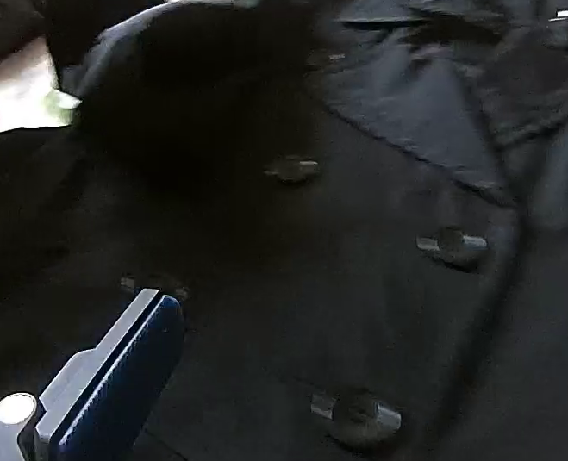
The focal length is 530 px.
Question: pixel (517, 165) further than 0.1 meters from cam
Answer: Yes

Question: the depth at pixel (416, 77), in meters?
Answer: 0.325 meters or so.

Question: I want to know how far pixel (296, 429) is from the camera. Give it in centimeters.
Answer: It's about 17.4 centimeters away.

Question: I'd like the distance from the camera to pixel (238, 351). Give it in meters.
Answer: Close to 0.201 meters.

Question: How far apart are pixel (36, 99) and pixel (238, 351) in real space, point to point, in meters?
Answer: Close to 0.322 meters.

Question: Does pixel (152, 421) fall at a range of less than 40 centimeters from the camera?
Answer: Yes

